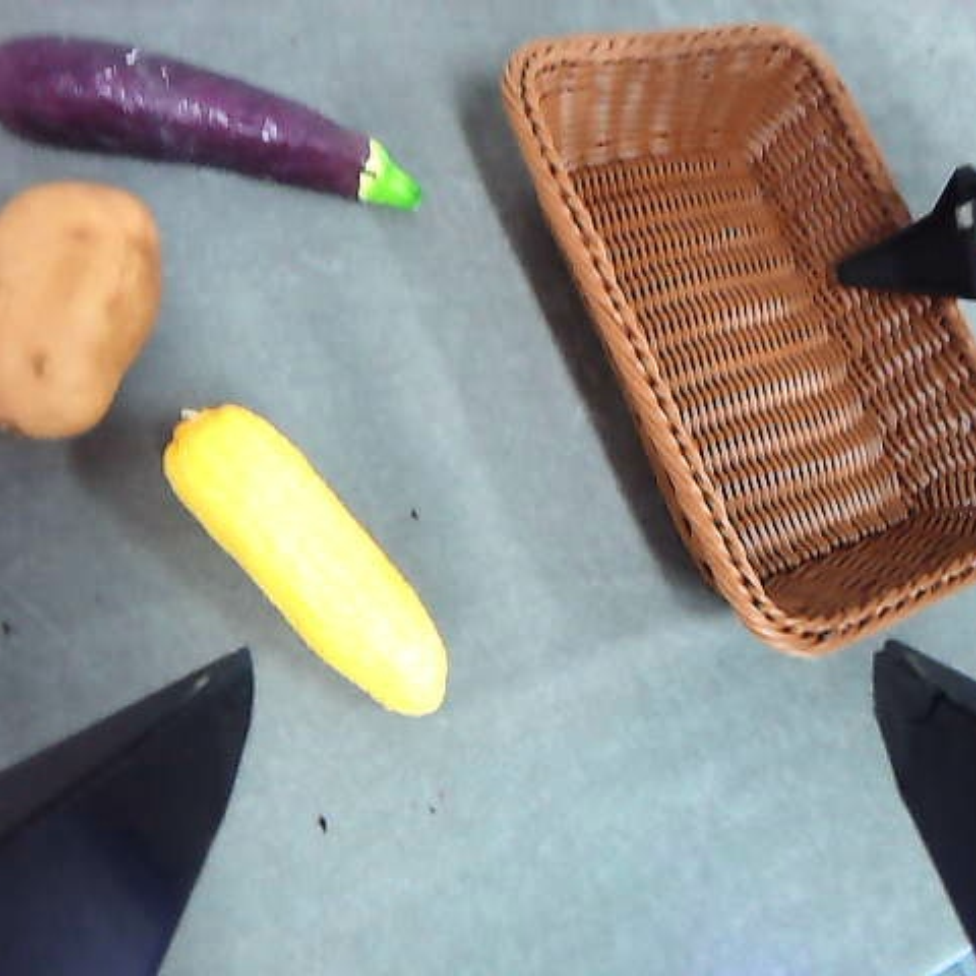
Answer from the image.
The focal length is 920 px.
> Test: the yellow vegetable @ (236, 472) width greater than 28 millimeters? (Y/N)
Y
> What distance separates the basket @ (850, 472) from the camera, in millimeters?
About 472 millimeters
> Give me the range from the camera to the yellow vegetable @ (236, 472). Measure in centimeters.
About 31.6 centimeters
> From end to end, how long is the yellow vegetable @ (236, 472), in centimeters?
About 13.5 centimeters
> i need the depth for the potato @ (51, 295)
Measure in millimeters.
About 300 millimeters
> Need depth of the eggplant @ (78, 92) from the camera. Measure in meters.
About 0.348 meters
